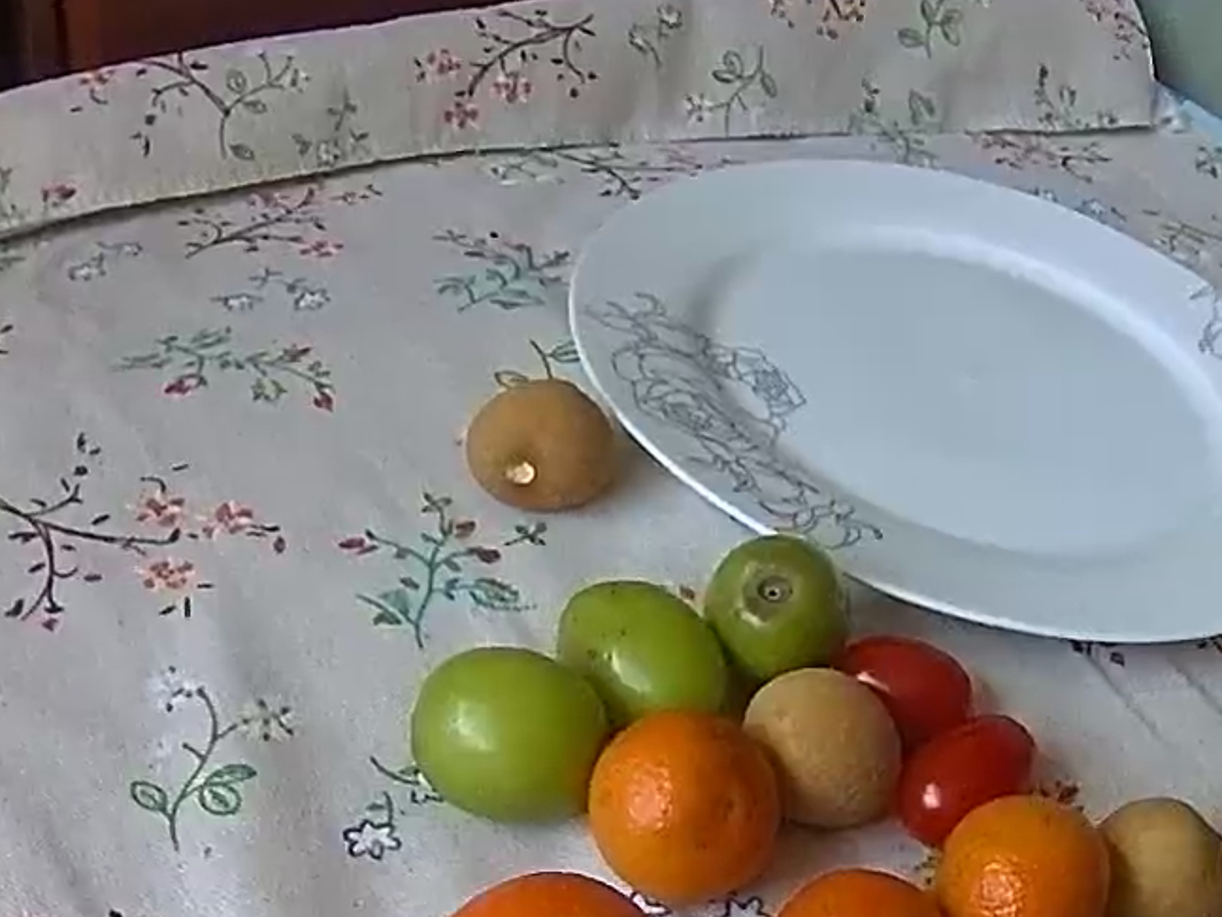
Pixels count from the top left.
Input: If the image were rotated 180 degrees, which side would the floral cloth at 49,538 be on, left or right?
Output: right
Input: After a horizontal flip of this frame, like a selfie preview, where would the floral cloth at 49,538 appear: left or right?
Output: right
